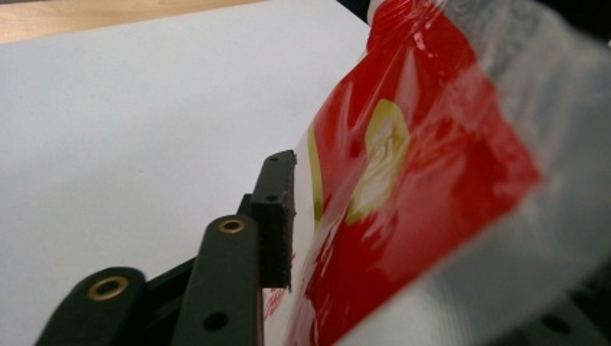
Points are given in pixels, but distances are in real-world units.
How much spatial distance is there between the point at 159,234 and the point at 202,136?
10.0 cm

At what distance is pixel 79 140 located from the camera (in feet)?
0.761

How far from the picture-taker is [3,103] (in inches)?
8.92

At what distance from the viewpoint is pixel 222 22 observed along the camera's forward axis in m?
0.399

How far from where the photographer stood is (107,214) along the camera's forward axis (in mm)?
209

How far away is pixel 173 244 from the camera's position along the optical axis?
215 mm

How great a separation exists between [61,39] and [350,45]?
14.89 inches

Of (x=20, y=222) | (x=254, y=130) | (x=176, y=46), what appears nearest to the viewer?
(x=20, y=222)

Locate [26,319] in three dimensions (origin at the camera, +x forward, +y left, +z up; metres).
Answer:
(0.163, 0.146, -0.077)

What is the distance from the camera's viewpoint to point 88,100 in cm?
25.6

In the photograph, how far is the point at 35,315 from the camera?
16.5cm

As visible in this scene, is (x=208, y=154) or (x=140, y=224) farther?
(x=208, y=154)

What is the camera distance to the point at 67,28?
1.043 feet

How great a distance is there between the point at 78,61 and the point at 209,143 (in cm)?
13.7

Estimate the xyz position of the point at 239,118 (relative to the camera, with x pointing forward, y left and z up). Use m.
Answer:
(0.312, 0.065, 0.054)

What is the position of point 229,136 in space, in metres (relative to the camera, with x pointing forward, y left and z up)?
(0.293, 0.071, 0.034)

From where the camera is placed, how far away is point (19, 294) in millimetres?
168

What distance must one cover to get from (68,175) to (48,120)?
0.174 feet

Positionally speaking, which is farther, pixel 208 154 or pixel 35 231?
pixel 208 154

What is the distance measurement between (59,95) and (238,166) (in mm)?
151

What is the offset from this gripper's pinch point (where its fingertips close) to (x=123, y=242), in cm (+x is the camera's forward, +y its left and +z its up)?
(9.1, 12.9, -4.4)

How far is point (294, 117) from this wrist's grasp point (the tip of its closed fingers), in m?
0.244

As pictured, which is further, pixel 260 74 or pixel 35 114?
pixel 260 74

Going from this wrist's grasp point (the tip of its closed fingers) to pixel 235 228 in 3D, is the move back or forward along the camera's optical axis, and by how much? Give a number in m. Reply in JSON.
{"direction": "back", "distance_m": 0.037}

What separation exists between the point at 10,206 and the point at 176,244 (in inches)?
3.89

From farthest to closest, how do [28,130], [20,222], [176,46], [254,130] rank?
[176,46] → [254,130] → [28,130] → [20,222]

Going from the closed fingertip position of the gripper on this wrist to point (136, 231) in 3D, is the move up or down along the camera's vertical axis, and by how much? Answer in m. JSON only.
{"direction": "down", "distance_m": 0.037}
